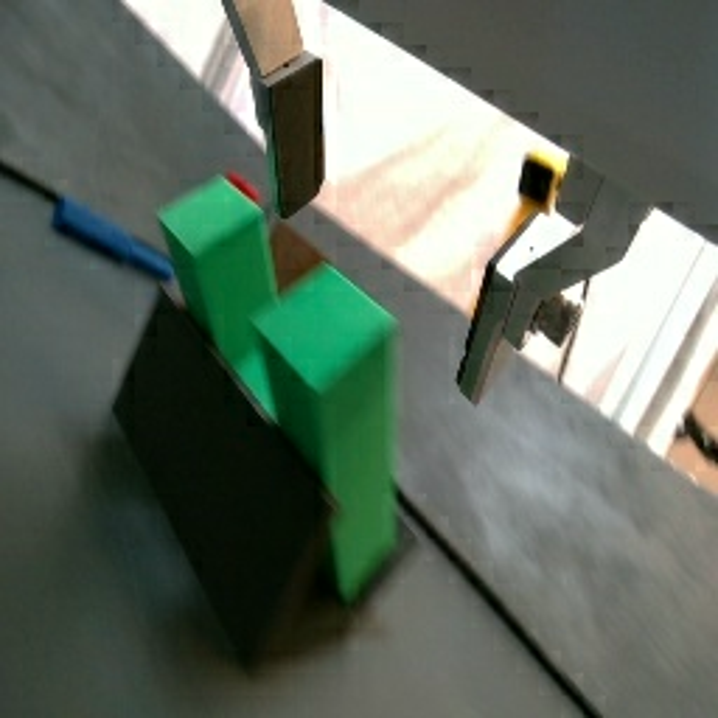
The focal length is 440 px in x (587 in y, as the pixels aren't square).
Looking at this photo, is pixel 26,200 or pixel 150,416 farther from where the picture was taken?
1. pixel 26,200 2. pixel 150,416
1
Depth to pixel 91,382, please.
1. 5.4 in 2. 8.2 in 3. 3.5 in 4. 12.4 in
2
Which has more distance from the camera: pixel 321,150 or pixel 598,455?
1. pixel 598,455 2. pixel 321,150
1
